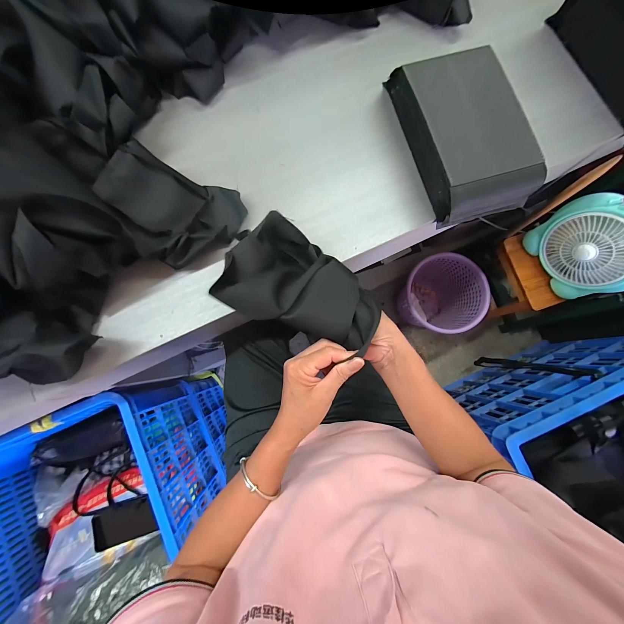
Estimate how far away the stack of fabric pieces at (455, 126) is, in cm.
44.2
